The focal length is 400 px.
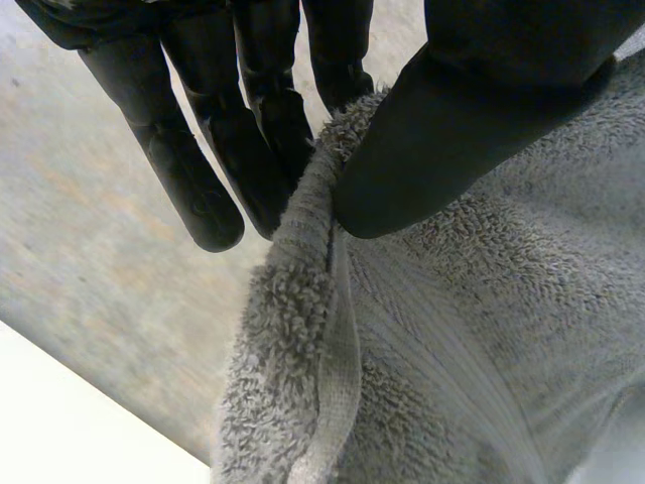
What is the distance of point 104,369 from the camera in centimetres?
67.8

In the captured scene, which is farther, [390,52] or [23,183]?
[390,52]

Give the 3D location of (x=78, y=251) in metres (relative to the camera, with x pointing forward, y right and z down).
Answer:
(0.660, -0.412, 0.010)

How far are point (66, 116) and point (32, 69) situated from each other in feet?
0.275

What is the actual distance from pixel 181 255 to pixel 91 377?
0.258 m

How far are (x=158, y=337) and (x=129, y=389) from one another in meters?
0.104

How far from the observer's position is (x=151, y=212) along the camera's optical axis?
26.78 inches

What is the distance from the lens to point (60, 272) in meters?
0.657

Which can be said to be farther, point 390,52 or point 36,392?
point 390,52

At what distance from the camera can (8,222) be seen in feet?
2.080

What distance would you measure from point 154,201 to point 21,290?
0.845 ft

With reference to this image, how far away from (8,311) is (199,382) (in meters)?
0.330

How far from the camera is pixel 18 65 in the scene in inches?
24.46

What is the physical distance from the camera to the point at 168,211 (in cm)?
68.8

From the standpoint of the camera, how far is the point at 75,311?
0.665m

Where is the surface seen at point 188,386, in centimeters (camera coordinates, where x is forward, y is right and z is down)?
(70.9, -24.2, 25.5)

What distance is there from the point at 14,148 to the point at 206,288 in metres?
0.377

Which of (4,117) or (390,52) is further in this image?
(390,52)

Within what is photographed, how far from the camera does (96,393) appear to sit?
0.673m

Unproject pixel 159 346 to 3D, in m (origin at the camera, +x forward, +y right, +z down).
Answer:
(0.695, -0.289, 0.178)

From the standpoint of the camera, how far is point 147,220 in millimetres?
680
